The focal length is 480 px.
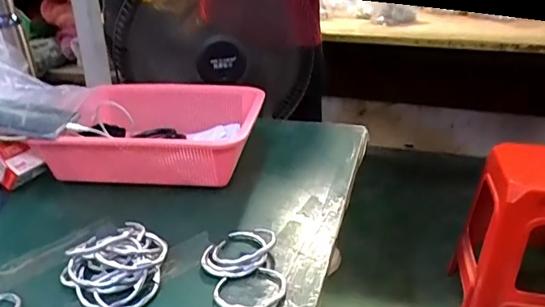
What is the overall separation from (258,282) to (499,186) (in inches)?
37.18

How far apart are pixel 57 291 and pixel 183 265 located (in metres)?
0.120

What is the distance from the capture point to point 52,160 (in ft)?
1.975

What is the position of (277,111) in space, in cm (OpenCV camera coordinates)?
(1.1, -8.9, 99.2)

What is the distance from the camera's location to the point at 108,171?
1.963 feet

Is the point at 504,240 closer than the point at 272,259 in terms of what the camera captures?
No

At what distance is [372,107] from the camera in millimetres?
2380

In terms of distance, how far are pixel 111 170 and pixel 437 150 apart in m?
2.009

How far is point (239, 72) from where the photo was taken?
2.948 feet

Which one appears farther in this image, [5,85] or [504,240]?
[504,240]

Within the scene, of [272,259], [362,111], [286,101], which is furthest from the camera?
[362,111]

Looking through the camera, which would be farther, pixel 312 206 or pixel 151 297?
pixel 312 206

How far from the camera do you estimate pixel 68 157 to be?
58.8 cm

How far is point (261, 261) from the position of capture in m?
0.473

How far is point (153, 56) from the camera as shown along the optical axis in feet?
2.809

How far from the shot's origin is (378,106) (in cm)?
242.6

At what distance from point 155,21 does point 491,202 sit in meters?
1.221

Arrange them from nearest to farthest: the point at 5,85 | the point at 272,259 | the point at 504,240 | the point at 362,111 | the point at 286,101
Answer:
the point at 272,259 → the point at 5,85 → the point at 286,101 → the point at 504,240 → the point at 362,111

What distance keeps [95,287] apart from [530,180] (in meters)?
1.179

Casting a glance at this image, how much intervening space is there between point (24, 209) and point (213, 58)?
0.396m

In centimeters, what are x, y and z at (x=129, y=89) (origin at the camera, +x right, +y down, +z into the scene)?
(-22.0, -9.9, 73.2)

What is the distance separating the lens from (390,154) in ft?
7.591

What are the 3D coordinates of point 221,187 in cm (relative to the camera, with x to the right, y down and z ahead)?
(-6.6, 4.5, 61.8)
